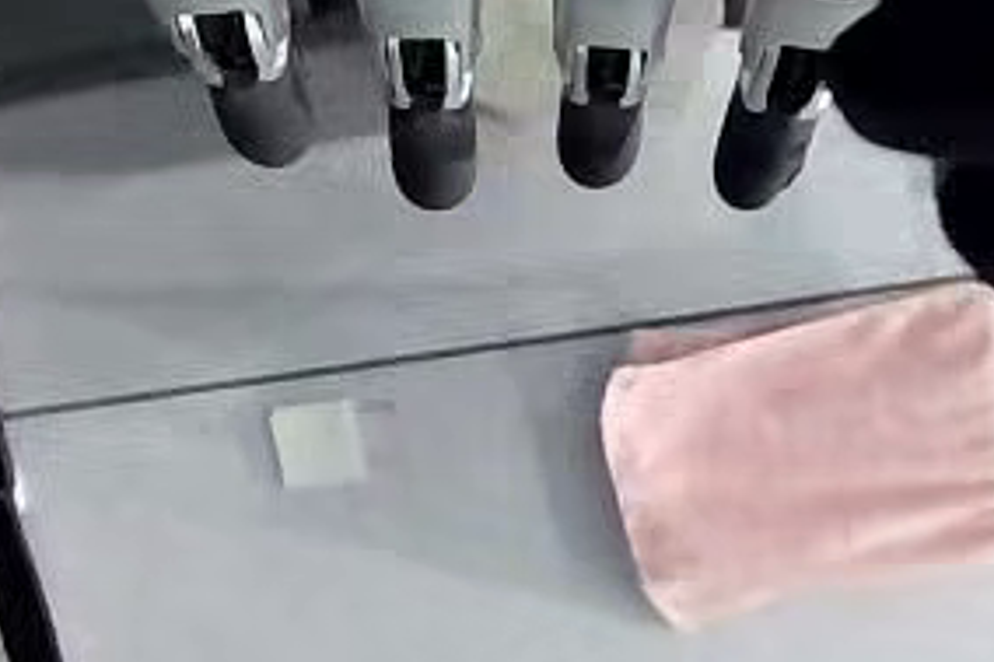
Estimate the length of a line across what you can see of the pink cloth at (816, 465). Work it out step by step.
True size ≈ 24.1 cm
Edge pixels: (795, 323), (834, 583)
Size in the image = √((834 - 795)² + (583 - 323)²) = 263 px
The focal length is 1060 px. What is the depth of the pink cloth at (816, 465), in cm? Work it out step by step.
Depth = focal length · true size / size in the image = 1060 · 24.1 / 263 = 97.1 cm
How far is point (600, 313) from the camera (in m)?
0.975
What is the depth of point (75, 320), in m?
1.002
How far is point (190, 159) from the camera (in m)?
0.974
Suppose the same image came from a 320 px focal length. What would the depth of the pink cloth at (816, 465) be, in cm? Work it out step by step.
Depth = focal length · true size / size in the image = 320 · 24.1 / 263 = 29.3 cm
